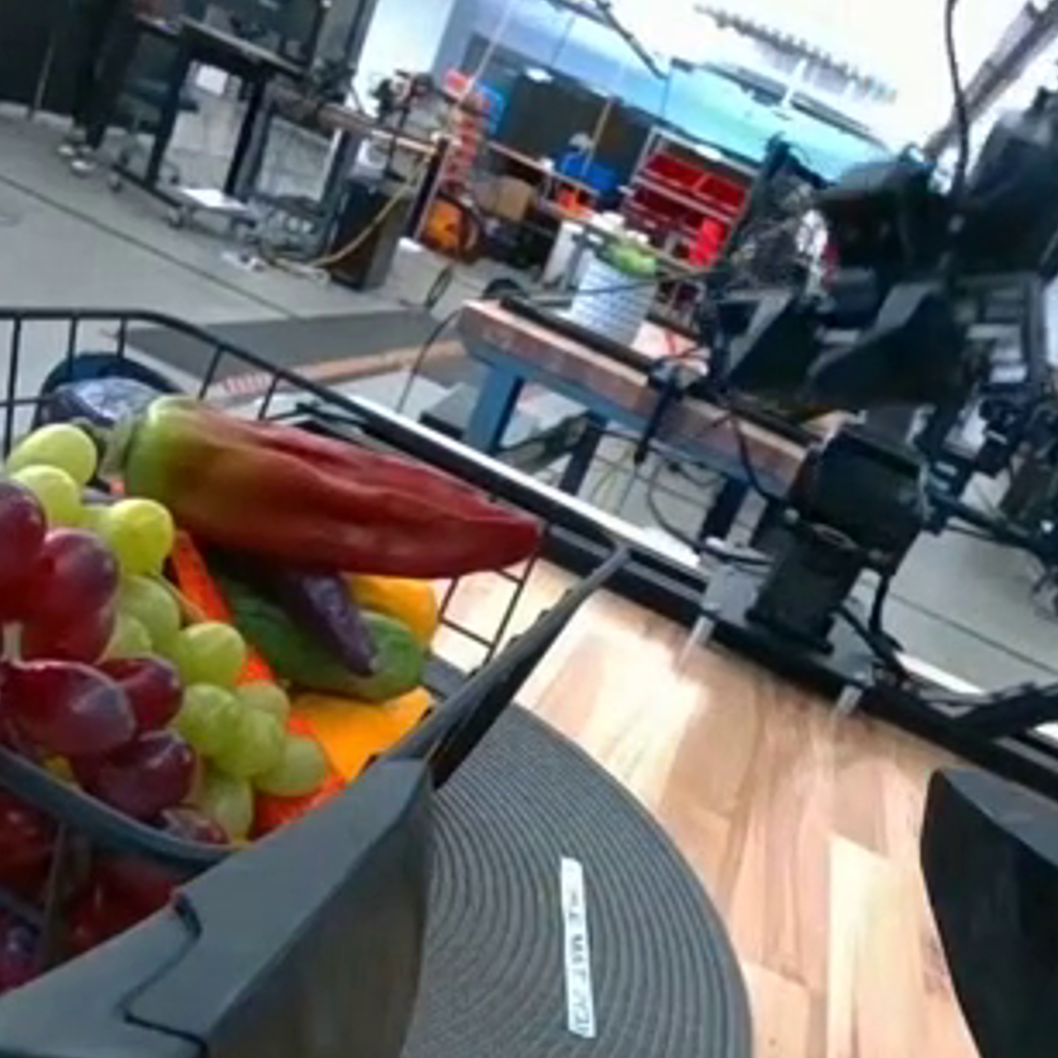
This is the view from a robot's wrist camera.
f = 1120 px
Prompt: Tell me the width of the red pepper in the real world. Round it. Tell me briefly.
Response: Edge to edge, the red pepper spans 4 centimeters.

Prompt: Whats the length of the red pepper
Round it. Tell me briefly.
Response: A ruler laid along the red pepper would read about 13 centimeters.

